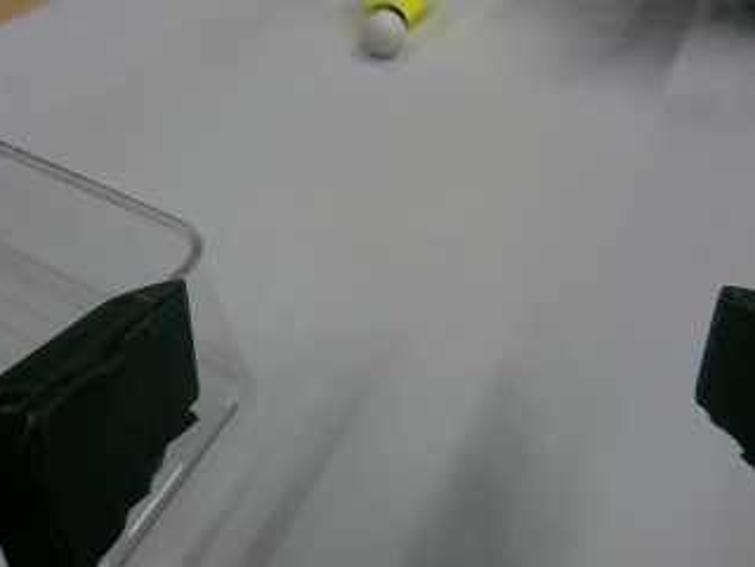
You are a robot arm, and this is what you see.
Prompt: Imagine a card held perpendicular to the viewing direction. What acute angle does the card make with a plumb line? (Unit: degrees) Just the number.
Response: 53

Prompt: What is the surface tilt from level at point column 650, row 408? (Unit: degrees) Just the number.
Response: 0

